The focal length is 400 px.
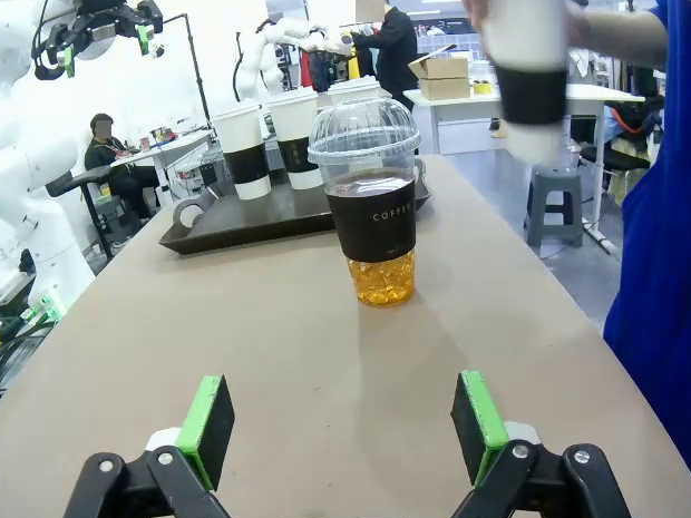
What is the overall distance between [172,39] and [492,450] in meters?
2.804

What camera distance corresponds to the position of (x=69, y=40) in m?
0.340

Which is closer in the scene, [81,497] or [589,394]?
[81,497]

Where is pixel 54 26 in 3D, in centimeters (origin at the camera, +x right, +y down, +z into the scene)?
(-36.2, -29.3, 34.6)

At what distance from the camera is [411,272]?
0.358 m

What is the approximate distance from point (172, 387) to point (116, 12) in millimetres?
437

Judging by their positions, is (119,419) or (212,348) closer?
(119,419)

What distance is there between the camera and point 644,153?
2.042 metres

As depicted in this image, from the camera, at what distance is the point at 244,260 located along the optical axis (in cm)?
50.1

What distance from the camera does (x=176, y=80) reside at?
2274mm

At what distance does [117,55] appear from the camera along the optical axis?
210.9 cm

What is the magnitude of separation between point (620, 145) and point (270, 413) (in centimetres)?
286.5

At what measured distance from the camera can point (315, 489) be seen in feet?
0.686

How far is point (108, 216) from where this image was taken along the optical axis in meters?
3.201

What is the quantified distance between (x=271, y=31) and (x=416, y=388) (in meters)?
2.298

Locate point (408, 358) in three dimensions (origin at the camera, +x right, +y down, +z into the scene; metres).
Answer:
(0.048, 0.075, 0.299)

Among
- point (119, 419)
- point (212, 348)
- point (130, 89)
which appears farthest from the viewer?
point (130, 89)
